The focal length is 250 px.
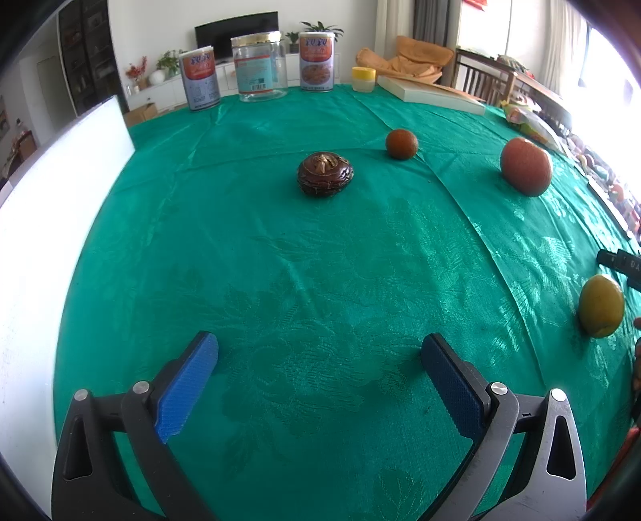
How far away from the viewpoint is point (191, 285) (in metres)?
0.131

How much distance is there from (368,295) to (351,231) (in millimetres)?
47

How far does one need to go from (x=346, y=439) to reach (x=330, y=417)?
0.042 ft

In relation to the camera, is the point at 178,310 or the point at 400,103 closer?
the point at 178,310

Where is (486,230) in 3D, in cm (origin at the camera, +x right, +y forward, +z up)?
(13.0, 15.6, 2.7)

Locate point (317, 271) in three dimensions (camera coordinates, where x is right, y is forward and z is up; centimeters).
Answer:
(0.0, 13.6, -0.3)

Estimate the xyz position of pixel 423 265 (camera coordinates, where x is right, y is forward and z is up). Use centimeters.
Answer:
(6.3, 13.7, 0.0)

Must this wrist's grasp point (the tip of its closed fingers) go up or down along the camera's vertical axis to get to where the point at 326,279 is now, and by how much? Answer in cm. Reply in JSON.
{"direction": "up", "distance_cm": 2.7}

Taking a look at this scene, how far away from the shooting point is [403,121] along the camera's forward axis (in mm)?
277

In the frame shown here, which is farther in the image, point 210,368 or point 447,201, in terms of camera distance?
point 447,201

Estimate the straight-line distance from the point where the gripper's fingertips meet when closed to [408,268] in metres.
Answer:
0.063

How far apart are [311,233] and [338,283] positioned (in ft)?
0.132

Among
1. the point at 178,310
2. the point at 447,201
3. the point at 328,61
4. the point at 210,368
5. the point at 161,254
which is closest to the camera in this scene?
the point at 210,368

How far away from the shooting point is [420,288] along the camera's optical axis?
0.128 metres

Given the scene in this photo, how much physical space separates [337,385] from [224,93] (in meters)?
2.775

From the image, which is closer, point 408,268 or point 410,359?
point 410,359

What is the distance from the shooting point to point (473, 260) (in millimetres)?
139

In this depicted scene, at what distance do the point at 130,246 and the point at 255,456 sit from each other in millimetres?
168

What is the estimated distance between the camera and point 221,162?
21.1cm

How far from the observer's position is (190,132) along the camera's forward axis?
0.890 ft

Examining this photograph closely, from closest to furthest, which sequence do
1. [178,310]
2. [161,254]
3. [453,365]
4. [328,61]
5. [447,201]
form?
[453,365]
[178,310]
[161,254]
[447,201]
[328,61]

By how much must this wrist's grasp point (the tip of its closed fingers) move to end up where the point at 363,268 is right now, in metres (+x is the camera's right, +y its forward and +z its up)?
(0.026, 0.007, 0.033)

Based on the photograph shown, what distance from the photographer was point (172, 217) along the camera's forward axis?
0.167m

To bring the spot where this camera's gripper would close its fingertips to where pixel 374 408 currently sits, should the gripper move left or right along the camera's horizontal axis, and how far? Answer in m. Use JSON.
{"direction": "right", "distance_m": 0.025}

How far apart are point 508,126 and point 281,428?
2.085 ft

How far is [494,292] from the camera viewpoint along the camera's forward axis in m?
0.125

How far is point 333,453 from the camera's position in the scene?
8.1 centimetres
